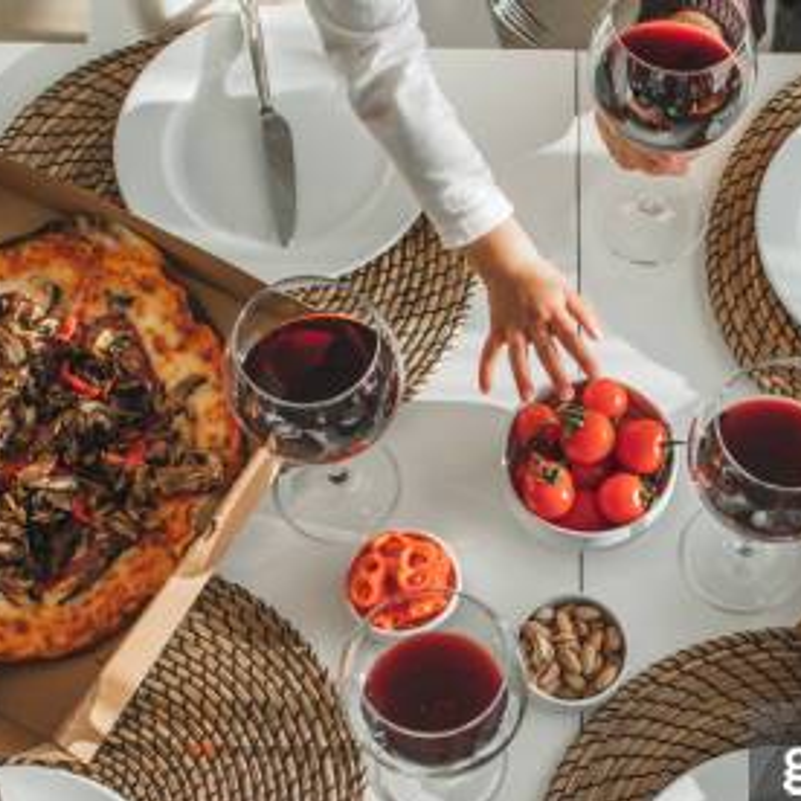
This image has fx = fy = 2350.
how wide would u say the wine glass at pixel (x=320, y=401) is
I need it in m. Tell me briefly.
Around 0.10 m, I'd say.
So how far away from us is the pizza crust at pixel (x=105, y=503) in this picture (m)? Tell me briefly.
Around 1.55 m.
